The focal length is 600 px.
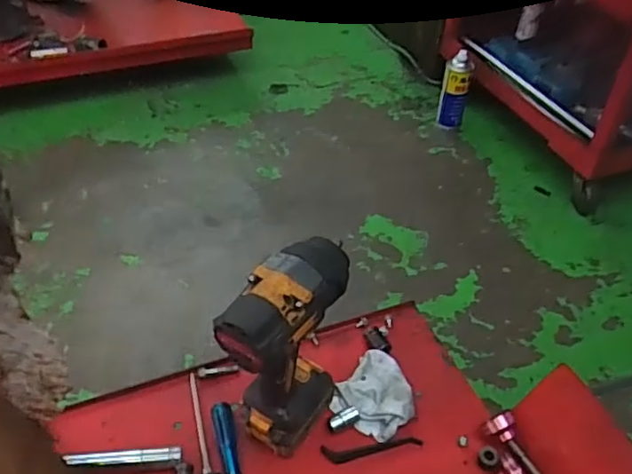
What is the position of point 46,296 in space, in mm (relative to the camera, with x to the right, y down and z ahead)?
(-494, 108, 1095)

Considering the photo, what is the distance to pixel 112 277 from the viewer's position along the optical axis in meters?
1.14

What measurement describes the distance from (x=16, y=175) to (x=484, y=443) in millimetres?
1093

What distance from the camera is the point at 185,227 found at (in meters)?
1.23

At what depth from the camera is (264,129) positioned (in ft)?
4.97

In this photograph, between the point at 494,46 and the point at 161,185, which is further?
the point at 494,46

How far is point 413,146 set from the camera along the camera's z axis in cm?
147.6

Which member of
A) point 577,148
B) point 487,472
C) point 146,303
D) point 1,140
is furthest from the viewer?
point 1,140

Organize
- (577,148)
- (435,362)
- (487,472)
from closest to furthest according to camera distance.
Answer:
(487,472)
(435,362)
(577,148)

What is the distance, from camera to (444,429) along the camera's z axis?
2.488 ft

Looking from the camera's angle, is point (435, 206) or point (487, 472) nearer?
point (487, 472)

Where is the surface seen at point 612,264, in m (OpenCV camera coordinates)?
(0.605, 0.055, 1.220)

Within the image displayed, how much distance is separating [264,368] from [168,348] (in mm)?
415

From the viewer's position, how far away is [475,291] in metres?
1.13

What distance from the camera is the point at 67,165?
1366 mm

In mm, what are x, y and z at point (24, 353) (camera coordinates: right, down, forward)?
(-135, 54, 277)

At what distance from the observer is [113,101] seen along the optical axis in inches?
61.86

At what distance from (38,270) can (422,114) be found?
39.80 inches

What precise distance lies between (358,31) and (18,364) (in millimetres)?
1786

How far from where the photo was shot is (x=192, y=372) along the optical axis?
810 mm

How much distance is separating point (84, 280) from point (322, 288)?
0.70 m

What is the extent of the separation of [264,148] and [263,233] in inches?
12.44

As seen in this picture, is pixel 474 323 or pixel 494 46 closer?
pixel 474 323
